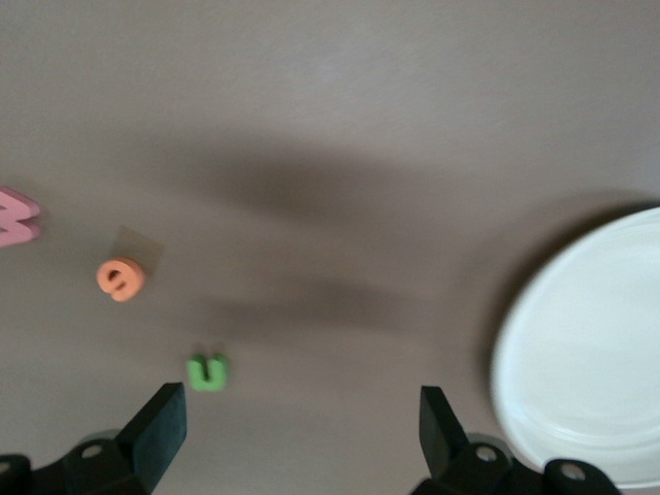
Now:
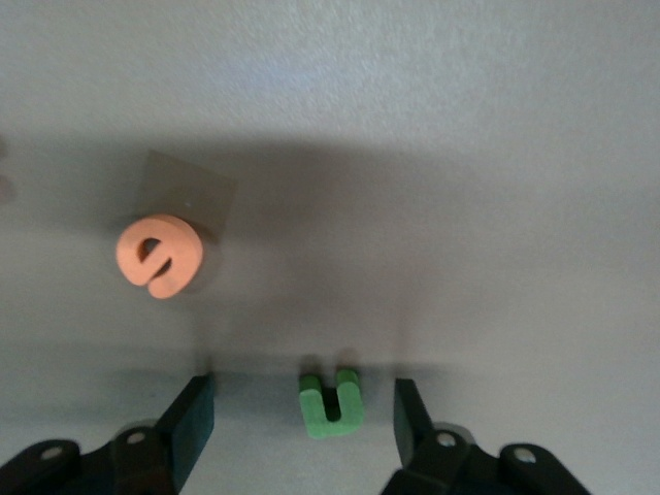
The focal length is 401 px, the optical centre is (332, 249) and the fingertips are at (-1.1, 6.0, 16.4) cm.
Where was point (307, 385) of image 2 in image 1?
[194, 359]
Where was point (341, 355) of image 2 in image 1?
[217, 345]
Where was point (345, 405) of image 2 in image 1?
[215, 374]
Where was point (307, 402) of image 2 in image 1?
[193, 368]
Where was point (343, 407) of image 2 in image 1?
[214, 375]
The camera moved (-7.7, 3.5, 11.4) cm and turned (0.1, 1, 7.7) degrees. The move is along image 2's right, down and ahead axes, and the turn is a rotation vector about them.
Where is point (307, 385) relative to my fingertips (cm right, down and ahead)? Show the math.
Match in image 1: (194, 359)
Lens distortion: small
Corrected for the turn = (194, 359) rotated by (-0.1, -1, -7.7) degrees = (202, 378)
Shift in x = 202 − 307 = -105 px
Pixels from centre = 202 − 332 = -130 px
Depth = (focal length × move right − pixels from centre × move ahead) / shift = (401 × (-7.7) − (-130) × 11.4) / (-105) = (-3087.7 − (-1482)) / (-105) = -1605.7 / (-105) = 15.3 cm
Right of the camera = (x − centre x) × depth / focal length = (307 − 332) × 15.3 / 401 = -1.0 cm
Down from the camera = (y − centre y) × depth / focal length = (385 − 249) × 15.3 / 401 = 5.2 cm
From the fingertips = (right, down, depth) − fingertips = (-1.0, 5.2, 15.3) − (-1.1, 6.0, 16.4) = (0.1, -0.8, -1.1) cm
Would the fingertips close on that exact spot? yes
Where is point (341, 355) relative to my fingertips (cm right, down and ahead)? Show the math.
Match in image 1: (217, 345)
Lens distortion: small
Corrected for the turn = (217, 345) rotated by (-0.1, -1, -7.7) degrees = (223, 361)
Shift in x = 223 − 341 = -118 px
Pixels from centre = 223 − 332 = -109 px
Depth = (focal length × move right − pixels from centre × move ahead) / shift = (401 × (-7.7) − (-109) × 11.4) / (-118) = (-3087.7 − (-1242.6)) / (-118) = -1845.1 / (-118) = 15.6 cm
Right of the camera = (x − centre x) × depth / focal length = (341 − 332) × 15.6 / 401 = 0.4 cm
Down from the camera = (y − centre y) × depth / focal length = (355 − 249) × 15.6 / 401 = 4.1 cm
From the fingertips = (right, down, depth) − fingertips = (0.4, 4.1, 15.6) − (-1.1, 6.0, 16.4) = (1.5, -1.9, -0.8) cm
Would the fingertips close on that exact spot? no
